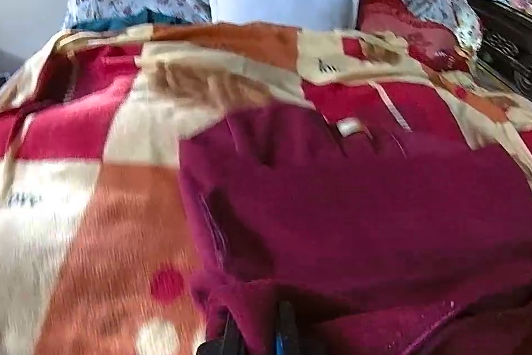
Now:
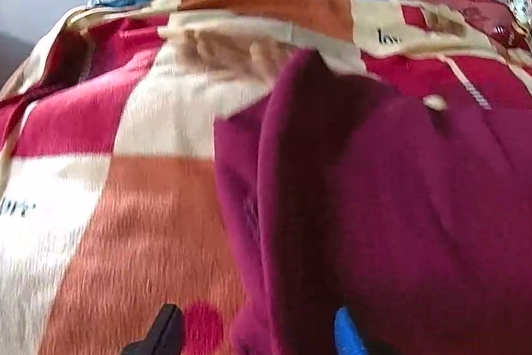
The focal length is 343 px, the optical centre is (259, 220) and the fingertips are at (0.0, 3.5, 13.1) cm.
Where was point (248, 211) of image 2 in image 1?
[203, 204]
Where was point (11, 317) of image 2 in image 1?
[28, 278]
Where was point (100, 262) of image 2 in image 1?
[95, 239]
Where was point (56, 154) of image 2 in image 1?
[55, 159]
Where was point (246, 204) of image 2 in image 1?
[201, 199]
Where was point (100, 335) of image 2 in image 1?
[96, 289]
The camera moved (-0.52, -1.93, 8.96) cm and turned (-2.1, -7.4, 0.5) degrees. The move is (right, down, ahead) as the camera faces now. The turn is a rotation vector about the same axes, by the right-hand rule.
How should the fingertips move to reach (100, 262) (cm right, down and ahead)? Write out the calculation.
Match in image 1: (95, 239)
Lens distortion: too large to triangulate
Depth by eye ≈ 19.7 cm
Right of the camera ≈ -10.0 cm
Down from the camera ≈ 2.6 cm
From the fingertips = (right, down, depth) - fingertips = (-10.0, 2.6, 19.7) - (0.0, 3.5, 13.1) = (-10.0, -0.9, 6.6) cm
Between the fingers? no
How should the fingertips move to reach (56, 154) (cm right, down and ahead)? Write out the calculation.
Match in image 1: (55, 159)
Lens distortion: too large to triangulate
Depth by eye ≈ 24.7 cm
Right of the camera ≈ -17.0 cm
Down from the camera ≈ -5.6 cm
From the fingertips = (right, down, depth) - fingertips = (-17.0, -5.6, 24.7) - (0.0, 3.5, 13.1) = (-17.0, -9.1, 11.6) cm
Between the fingers? no
